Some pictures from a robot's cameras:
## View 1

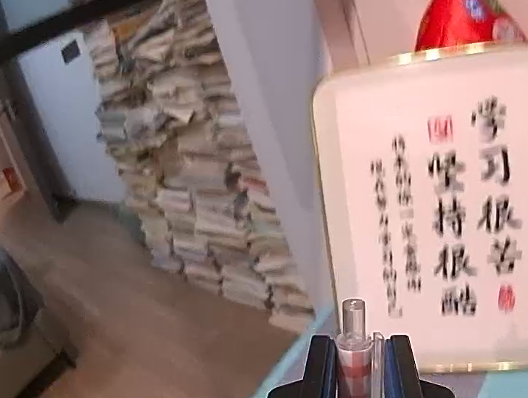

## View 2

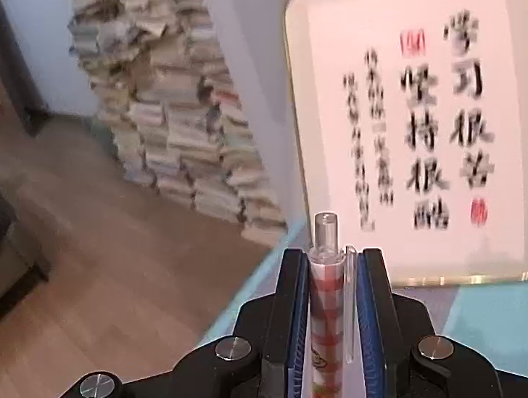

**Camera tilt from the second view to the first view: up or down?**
Up

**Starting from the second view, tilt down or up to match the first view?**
Up

